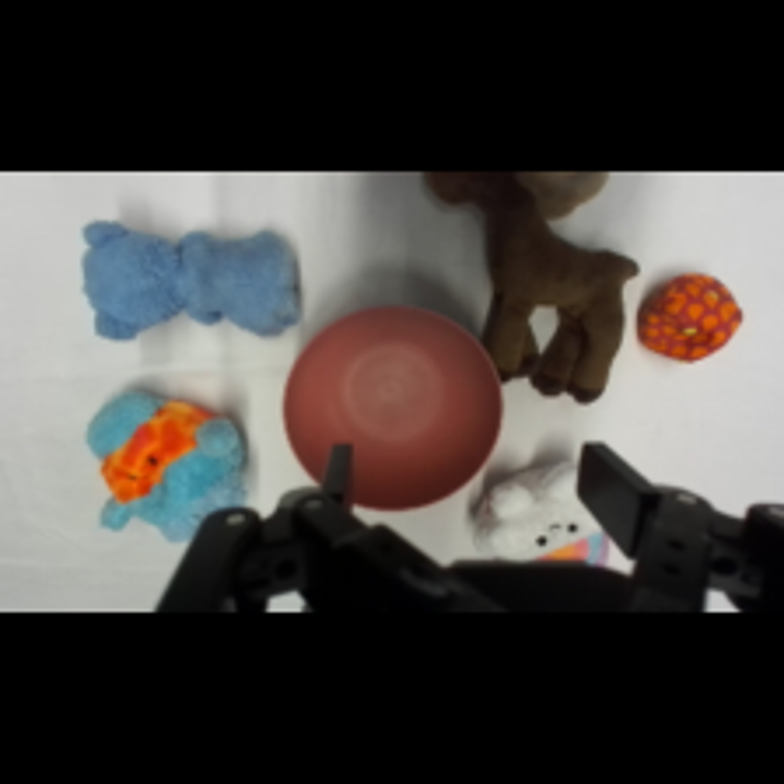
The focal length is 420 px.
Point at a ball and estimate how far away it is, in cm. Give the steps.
Position in the image: (687, 316)
Edge pixels: (654, 287), (716, 348)
Apparent size = √((716 - 654)² + (348 - 287)²) = 87 px
Real size ≈ 6.7 cm
Depth = focal length × real size / apparent size = 420 × 6.7 / 87 = 32.3 cm
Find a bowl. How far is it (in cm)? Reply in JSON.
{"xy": [393, 407], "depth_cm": 39.8}
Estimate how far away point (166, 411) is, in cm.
37.1
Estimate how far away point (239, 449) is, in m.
0.388
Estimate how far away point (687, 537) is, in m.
0.087
